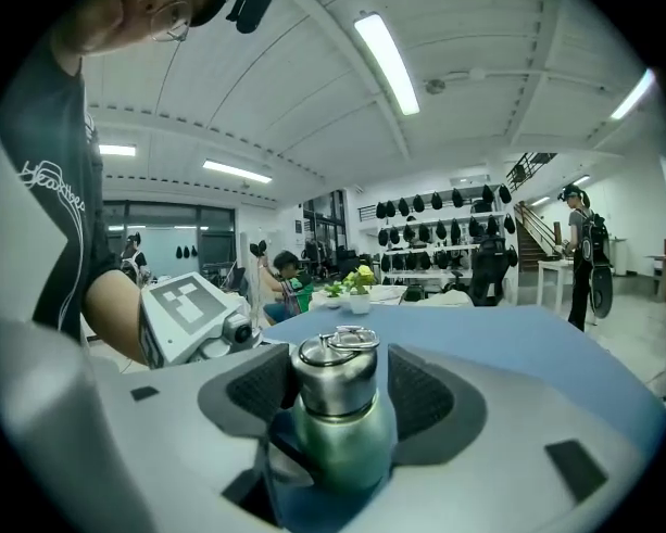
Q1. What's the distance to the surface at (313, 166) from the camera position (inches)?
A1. 115.7in

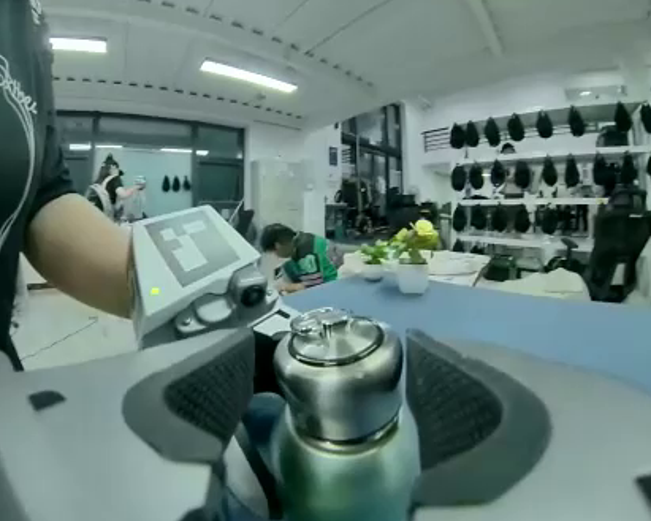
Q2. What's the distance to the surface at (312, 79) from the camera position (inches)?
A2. 108.1in

